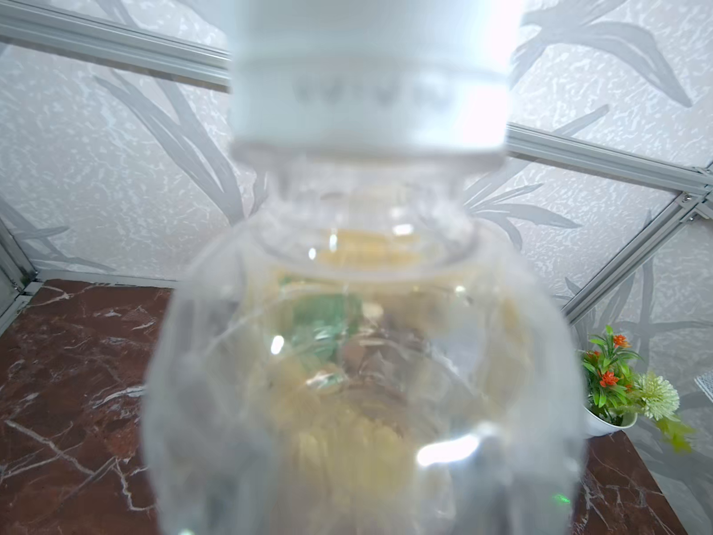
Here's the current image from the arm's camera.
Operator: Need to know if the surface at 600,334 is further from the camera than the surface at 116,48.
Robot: Yes
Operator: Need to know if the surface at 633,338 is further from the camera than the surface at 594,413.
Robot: Yes
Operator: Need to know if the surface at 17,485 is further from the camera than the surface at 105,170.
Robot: No
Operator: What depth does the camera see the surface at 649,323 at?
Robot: 0.62m
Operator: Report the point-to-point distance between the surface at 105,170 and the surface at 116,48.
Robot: 0.19m
